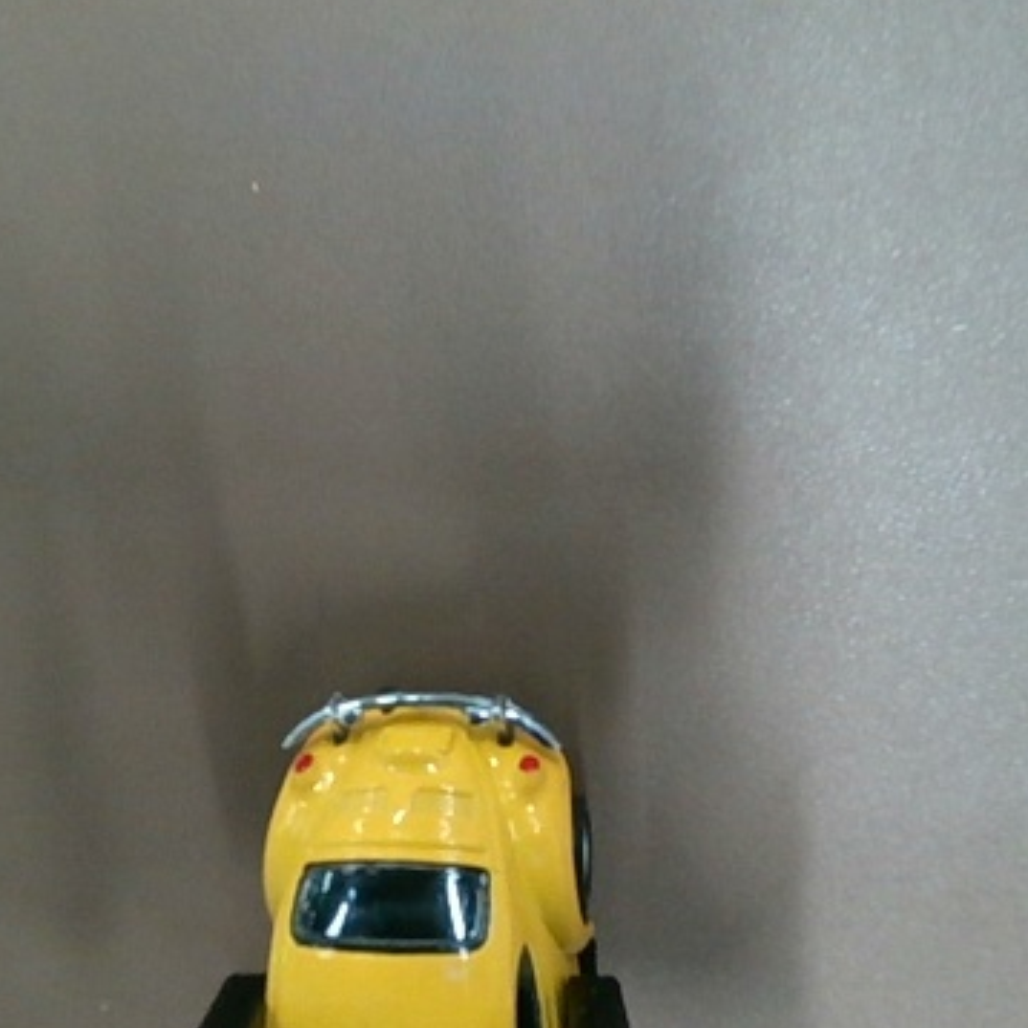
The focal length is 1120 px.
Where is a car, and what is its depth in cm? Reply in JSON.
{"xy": [426, 854], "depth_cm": 13.7}
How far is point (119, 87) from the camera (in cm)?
15.6
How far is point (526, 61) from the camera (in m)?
0.15
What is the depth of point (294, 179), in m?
0.16
